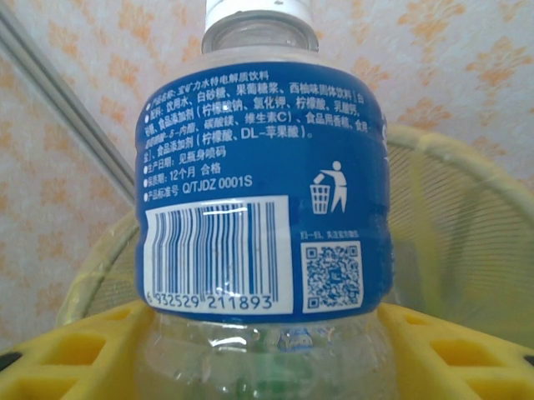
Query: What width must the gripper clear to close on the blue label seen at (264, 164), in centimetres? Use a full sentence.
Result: The span of the blue label seen at (264, 164) from edge to edge is 5.7 cm.
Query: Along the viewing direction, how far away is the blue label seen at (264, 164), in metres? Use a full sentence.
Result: In camera coordinates, the blue label seen at (264, 164) has a depth of 0.060 m.
